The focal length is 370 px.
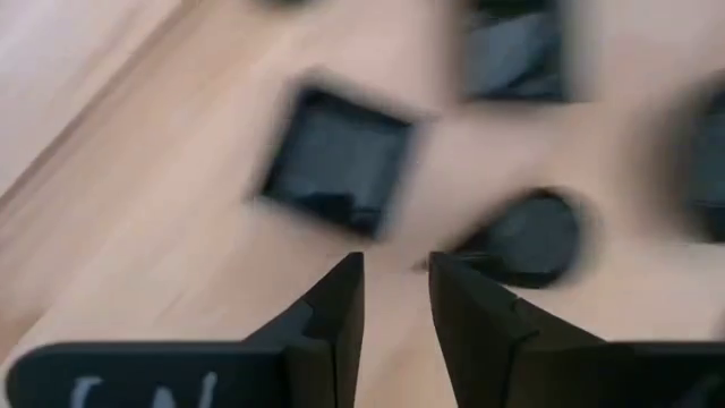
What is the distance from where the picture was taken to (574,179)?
20.0 cm

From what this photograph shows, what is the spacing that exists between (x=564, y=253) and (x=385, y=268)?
0.093 m

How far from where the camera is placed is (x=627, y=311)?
20.2cm

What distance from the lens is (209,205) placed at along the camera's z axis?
6.93 inches

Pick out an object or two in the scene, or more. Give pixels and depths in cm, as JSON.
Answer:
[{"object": "teardrop", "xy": [532, 239], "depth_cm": 18.2}, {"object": "square plate", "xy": [341, 160], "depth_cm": 17.8}]

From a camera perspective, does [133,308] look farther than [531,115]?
No

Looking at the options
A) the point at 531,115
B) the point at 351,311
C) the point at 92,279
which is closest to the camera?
the point at 351,311

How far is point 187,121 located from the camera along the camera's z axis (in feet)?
0.577

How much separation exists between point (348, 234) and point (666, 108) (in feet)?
0.643

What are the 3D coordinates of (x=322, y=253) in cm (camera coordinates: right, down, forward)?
(-2.1, 2.2, 18.2)

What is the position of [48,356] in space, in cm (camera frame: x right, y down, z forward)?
(-3.0, 1.4, 3.5)

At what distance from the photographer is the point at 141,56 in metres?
0.174

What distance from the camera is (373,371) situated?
18.4 cm

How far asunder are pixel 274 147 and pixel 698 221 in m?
0.228

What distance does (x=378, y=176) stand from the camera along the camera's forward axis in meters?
0.183

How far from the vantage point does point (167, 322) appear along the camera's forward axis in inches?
6.78

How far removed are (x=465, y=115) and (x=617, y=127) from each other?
0.296 ft

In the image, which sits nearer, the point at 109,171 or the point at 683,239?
the point at 109,171
